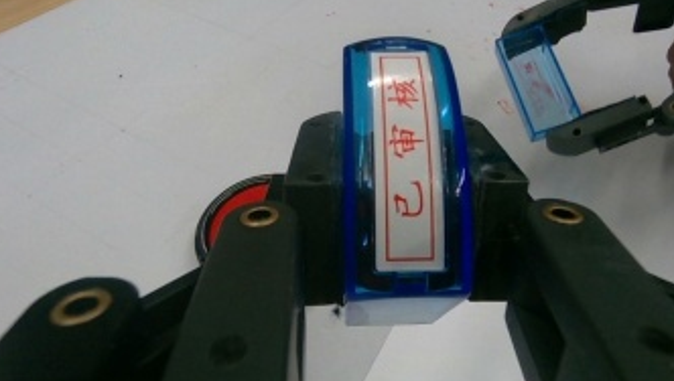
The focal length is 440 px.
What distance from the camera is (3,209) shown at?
0.768 feet

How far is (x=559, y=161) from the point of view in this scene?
0.26 metres

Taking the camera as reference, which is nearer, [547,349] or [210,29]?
[547,349]

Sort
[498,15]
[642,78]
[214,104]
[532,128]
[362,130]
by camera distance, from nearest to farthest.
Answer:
[362,130] < [532,128] < [214,104] < [642,78] < [498,15]

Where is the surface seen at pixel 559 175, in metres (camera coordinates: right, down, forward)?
(0.131, -0.009, 0.250)

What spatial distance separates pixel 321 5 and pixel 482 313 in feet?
0.92

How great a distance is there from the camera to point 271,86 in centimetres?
29.9

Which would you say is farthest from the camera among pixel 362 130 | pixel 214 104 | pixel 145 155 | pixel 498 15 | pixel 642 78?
pixel 498 15

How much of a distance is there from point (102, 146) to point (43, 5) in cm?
21.9

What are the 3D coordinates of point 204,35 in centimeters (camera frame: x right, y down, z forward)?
(-10.0, -11.8, 33.5)

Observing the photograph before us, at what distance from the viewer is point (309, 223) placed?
0.09 meters

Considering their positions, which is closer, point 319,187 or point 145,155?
point 319,187

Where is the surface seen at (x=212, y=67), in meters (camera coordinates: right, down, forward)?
(-0.087, -0.086, 0.311)

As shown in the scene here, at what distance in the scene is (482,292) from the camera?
89mm

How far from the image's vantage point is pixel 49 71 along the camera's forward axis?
0.31 meters

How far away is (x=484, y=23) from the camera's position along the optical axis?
35.3 cm

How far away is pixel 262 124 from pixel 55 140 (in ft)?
0.39

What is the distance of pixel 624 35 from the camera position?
1.132 ft

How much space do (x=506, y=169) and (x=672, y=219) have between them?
21.0cm

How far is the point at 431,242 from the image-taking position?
0.09 m

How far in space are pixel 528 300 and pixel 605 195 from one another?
202 mm

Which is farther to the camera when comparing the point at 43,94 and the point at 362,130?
the point at 43,94

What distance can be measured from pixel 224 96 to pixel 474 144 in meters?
0.23
